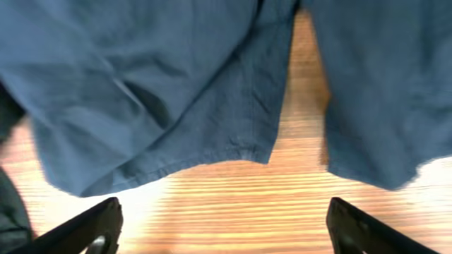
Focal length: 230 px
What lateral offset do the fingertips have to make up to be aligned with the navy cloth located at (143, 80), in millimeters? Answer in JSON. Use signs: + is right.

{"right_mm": -69}

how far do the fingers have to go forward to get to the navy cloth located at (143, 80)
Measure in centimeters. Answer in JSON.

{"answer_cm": 12.0}

